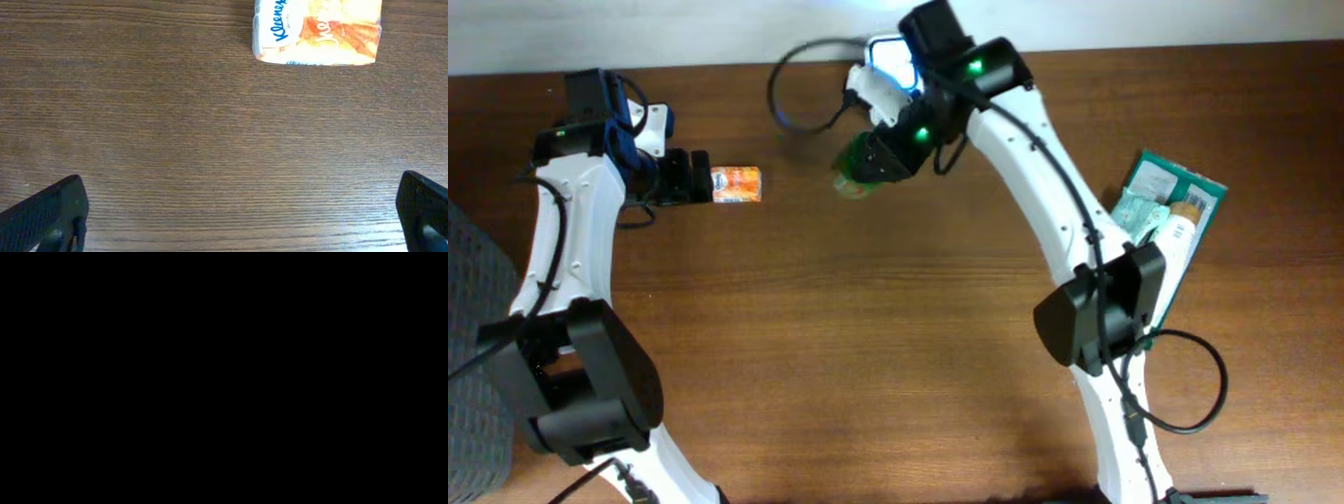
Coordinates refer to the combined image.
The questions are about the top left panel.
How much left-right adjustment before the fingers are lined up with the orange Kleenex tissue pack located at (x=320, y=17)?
4.6 centimeters to the right.
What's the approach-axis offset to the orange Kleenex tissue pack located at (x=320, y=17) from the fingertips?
Approx. 11.4 centimeters.
